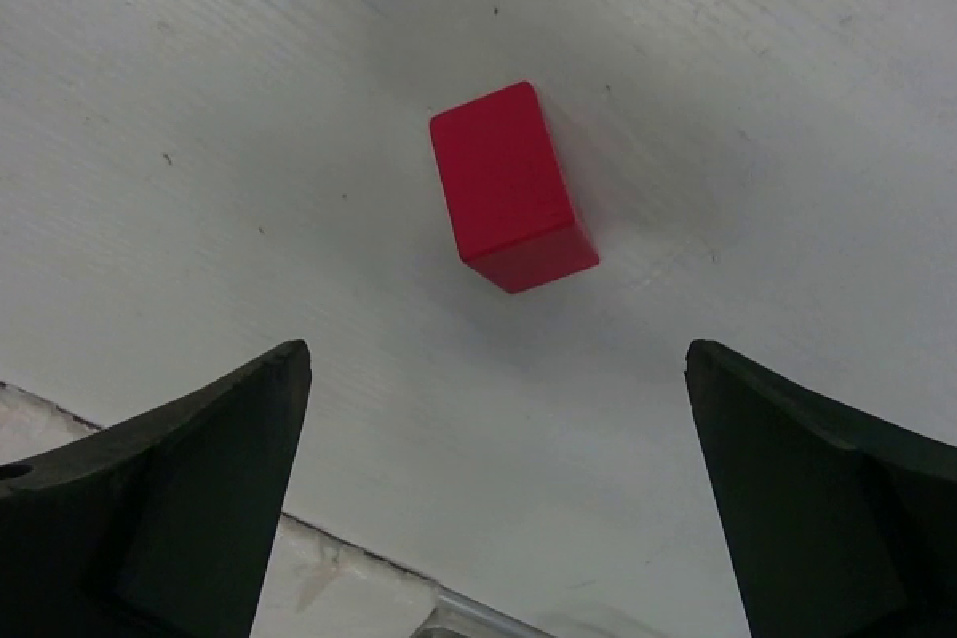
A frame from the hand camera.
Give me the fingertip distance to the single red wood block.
~3.6 cm.
